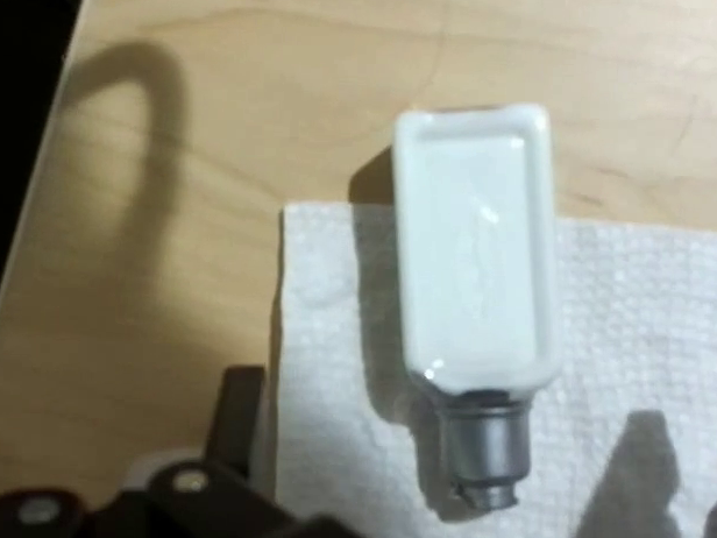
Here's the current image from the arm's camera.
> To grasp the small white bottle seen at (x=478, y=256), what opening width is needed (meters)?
0.030 m.
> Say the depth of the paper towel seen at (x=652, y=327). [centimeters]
18.5 cm.
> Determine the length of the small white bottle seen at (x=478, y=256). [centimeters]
8.0 cm.
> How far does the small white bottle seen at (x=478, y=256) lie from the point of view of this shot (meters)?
0.167 m.
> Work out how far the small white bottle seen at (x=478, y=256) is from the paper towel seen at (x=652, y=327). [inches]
1.8 in.
